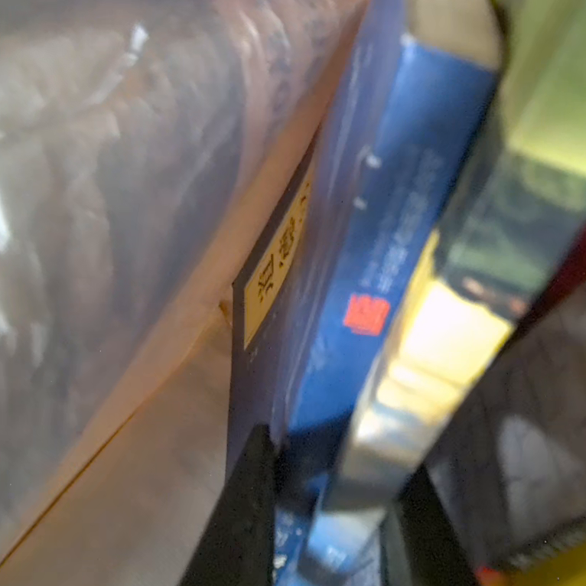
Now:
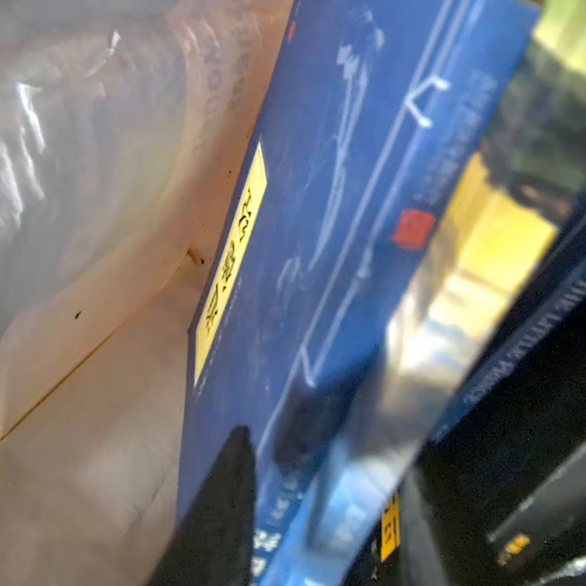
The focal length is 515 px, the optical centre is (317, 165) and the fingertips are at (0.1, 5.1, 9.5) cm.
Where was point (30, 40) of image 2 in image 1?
out of view
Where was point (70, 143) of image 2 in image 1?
[56, 220]
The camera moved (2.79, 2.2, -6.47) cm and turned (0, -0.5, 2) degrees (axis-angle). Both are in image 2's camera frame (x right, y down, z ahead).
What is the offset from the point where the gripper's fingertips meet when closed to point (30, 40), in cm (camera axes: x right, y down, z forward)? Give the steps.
Match in image 1: out of view, so can't triangulate
Estimated depth ~ 13.7 cm
Right of the camera ~ -7.7 cm
Down from the camera ~ -3.1 cm
Offset = (right, down, depth) - fingertips = (-7.7, -3.1, 13.7) - (0.1, 5.1, 9.5) = (-7.8, -8.2, 4.2) cm
Is that point where the fingertips would close? no
